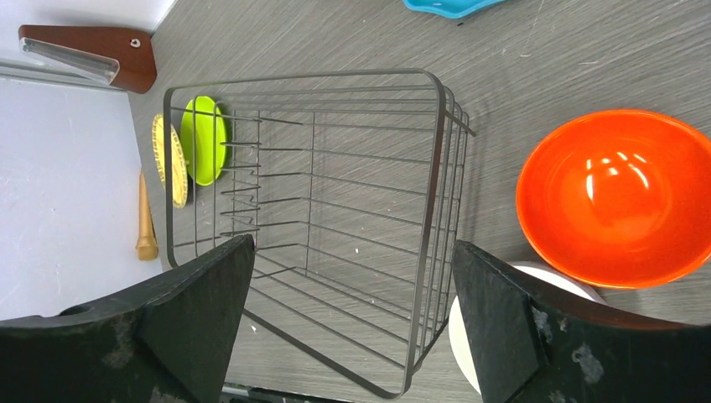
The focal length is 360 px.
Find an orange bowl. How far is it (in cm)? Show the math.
Pixel: (613, 189)
Endpoints: (613, 110), (613, 287)
Size in the image = 287 - 110 = 177 px
Physical size: about 11.0 cm
Distance = focal length * physical size / size in the image = 360 * 11.0 / 177 = 22.4 cm
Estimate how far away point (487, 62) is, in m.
0.32
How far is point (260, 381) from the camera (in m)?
0.60
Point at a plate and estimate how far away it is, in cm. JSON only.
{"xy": [181, 180], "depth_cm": 67.8}
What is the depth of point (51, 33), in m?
0.63
